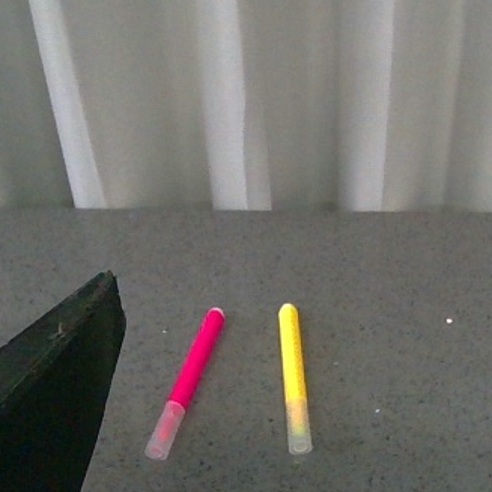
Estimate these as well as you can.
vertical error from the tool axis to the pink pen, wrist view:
288 millimetres down
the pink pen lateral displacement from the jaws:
96 millimetres left
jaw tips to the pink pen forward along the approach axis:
224 millimetres
